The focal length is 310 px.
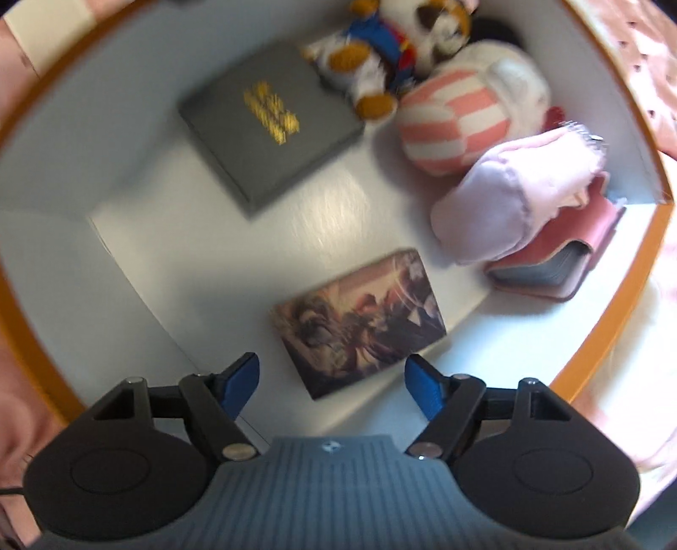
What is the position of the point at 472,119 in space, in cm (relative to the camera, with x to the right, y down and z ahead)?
(6.9, -8.3, 13.2)

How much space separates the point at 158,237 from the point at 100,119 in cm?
8.3

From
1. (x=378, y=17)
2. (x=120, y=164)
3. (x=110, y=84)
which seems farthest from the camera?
(x=120, y=164)

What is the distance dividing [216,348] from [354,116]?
15.9 cm

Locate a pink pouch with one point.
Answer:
(507, 198)

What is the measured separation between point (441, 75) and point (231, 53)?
0.120 m

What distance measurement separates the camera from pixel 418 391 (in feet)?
0.371

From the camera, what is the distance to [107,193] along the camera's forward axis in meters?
0.165

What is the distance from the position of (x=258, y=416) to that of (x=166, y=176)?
6.47 inches

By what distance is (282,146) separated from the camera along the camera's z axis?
157 mm

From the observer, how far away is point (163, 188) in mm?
170

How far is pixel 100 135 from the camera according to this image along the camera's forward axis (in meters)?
0.128

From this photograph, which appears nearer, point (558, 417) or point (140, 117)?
point (558, 417)

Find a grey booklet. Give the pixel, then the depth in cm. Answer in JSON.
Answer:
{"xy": [271, 127], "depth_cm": 15.5}

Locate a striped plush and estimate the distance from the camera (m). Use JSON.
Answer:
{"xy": [457, 122], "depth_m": 0.134}

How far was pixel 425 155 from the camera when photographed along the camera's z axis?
154 mm

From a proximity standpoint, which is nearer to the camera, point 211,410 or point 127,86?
point 211,410

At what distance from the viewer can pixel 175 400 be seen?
0.080m

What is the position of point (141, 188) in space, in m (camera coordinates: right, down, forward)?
(-0.121, -0.062, 0.168)

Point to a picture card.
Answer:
(360, 317)

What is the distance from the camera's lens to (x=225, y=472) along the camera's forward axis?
0.048m
